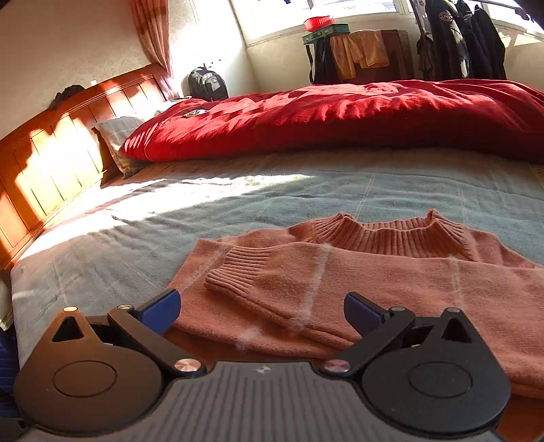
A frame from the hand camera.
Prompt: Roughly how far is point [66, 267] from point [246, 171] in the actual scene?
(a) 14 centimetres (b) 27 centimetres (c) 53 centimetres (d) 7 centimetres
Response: (c) 53 centimetres

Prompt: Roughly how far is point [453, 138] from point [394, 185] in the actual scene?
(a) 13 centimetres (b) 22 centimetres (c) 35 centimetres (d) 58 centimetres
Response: (b) 22 centimetres

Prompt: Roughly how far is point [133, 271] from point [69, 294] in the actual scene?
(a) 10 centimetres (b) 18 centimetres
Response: (b) 18 centimetres

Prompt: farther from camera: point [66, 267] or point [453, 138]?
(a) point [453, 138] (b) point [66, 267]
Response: (b) point [66, 267]

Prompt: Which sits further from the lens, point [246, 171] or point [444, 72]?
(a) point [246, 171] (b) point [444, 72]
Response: (b) point [444, 72]

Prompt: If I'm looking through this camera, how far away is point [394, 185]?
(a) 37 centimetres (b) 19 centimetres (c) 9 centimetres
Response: (a) 37 centimetres

